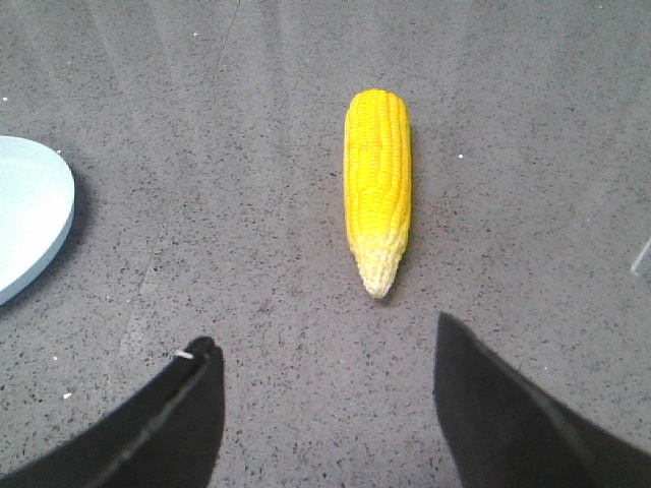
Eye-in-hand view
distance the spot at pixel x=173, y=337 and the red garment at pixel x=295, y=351 This photo doesn't show any red garment.
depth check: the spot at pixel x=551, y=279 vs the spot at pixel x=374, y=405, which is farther The spot at pixel x=551, y=279 lies farther out.
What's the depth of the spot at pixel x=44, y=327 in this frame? Roughly 0.315 meters from the viewpoint.
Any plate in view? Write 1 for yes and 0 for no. 1
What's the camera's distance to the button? I can't spot any button.
